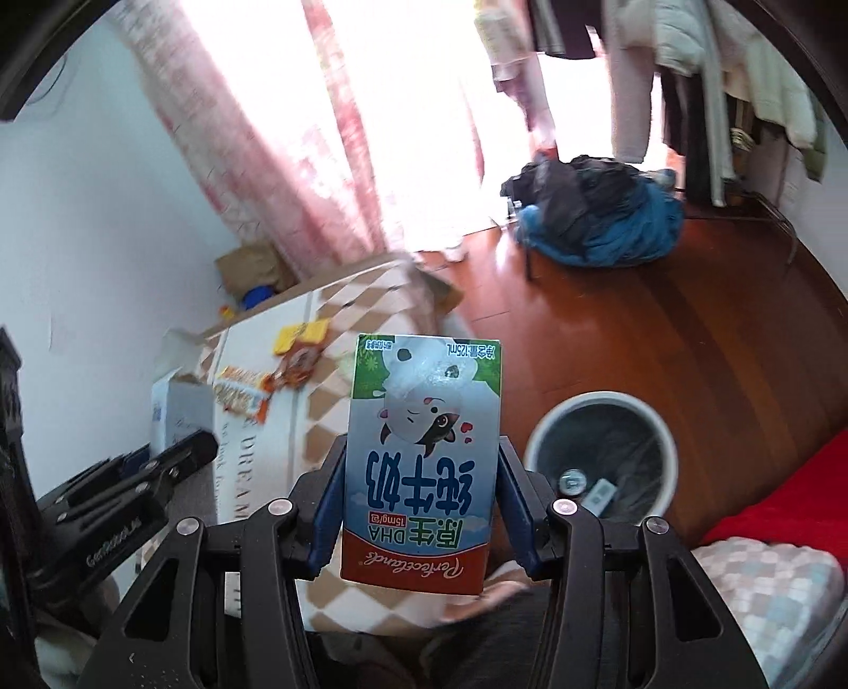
(1) What would you say the width of the small milk carton is, in inches? Reply in plain English.
Solution: Just about 1.9 inches.
(2) Give me the range from the camera to the white round trash bin. (in inches) Reply in plain English.
Solution: Approximately 22.4 inches.
(3) Say how far the white round trash bin located at [602, 448] is from the small milk carton located at [425, 403]. (in inches) Reply in plain English.
Solution: I get 24.2 inches.
